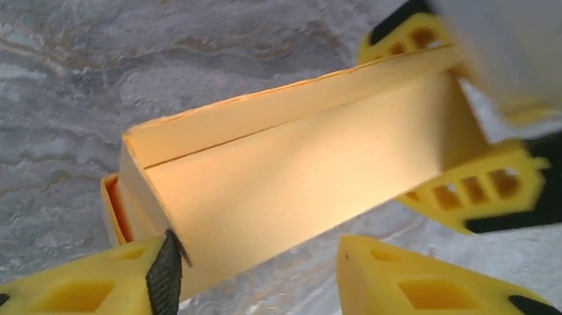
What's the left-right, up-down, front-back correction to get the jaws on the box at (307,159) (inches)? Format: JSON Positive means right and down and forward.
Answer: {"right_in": 0.6, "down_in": -0.1, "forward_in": 1.6}
